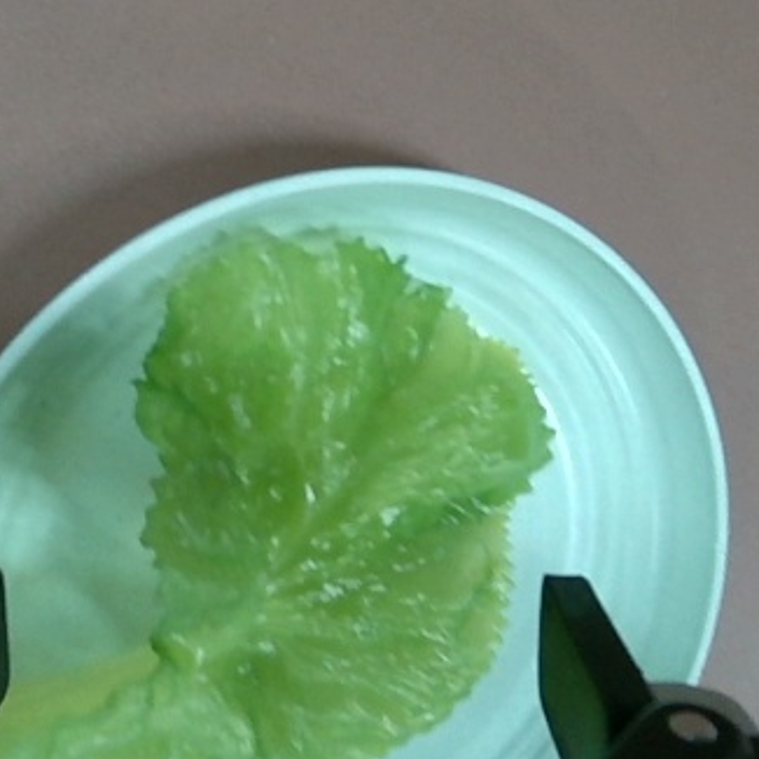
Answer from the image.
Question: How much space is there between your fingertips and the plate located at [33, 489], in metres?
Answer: About 0.055 metres

